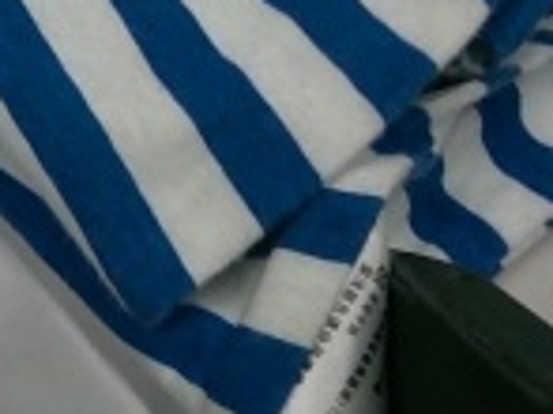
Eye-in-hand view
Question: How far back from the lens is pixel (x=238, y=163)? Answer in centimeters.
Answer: 10.0 cm

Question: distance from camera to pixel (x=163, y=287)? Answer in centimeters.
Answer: 9.6 cm

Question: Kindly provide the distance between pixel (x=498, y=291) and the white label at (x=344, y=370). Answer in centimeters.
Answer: 1.7 cm

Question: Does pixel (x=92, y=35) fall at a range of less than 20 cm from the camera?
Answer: Yes

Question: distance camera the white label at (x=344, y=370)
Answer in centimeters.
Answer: 8.6 cm

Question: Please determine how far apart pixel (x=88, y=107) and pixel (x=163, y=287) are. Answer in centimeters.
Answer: 2.4 cm

